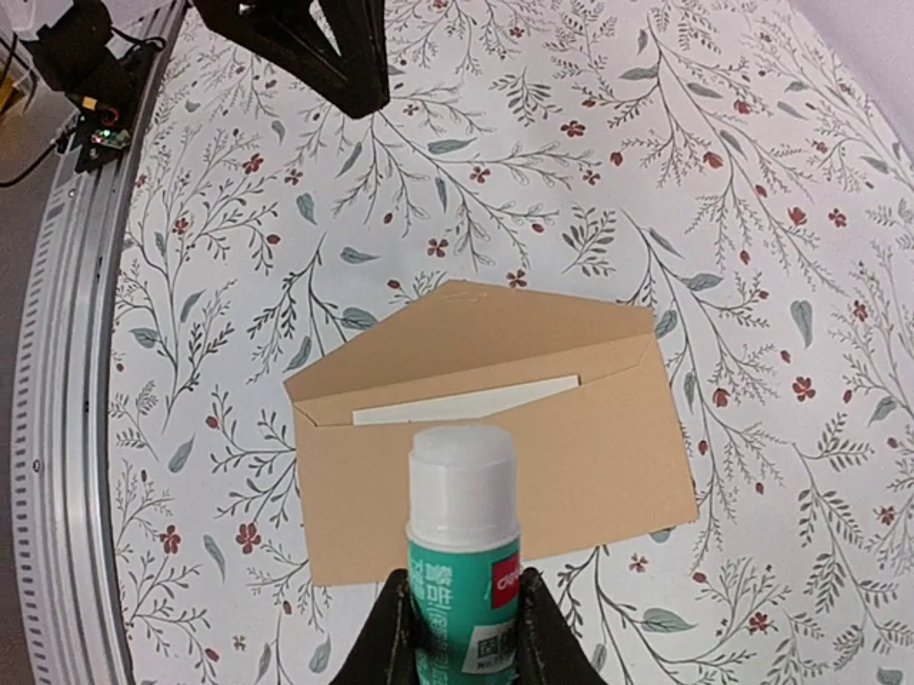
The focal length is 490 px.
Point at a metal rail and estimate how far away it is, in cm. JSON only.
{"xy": [57, 357], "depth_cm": 31.9}
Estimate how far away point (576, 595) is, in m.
0.230
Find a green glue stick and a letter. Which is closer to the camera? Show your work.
Green glue stick: pixel (464, 528), depth ≈ 7.0 cm
Letter: pixel (464, 401), depth ≈ 26.9 cm
Compare the depths: 7.0 < 26.9
Closer: green glue stick
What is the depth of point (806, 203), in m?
0.285
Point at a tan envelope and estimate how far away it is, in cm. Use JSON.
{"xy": [586, 471], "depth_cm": 24.9}
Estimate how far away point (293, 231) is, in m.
0.322
